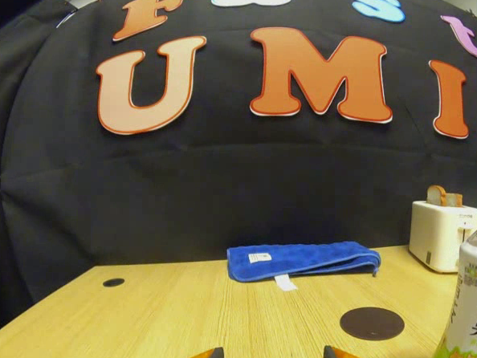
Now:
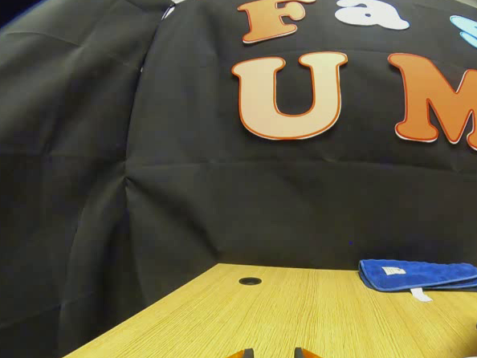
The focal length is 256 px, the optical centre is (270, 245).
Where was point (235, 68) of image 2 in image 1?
[99, 67]
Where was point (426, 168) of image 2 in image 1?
[289, 144]
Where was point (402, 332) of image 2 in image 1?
[241, 331]
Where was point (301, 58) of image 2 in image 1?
[160, 48]
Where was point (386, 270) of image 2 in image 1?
[251, 258]
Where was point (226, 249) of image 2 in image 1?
[97, 251]
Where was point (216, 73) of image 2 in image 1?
[85, 75]
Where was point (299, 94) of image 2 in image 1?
[154, 84]
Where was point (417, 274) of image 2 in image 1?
[284, 259]
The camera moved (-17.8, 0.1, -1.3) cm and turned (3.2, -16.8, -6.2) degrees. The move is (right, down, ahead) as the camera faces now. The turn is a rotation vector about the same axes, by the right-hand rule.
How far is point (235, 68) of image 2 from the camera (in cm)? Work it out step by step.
Match in image 1: (99, 67)
Lens distortion: too large to triangulate
Depth ≈ 60.8 cm
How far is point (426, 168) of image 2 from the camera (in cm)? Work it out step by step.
Match in image 1: (289, 144)
Lens distortion: too large to triangulate
Depth ≈ 56.7 cm
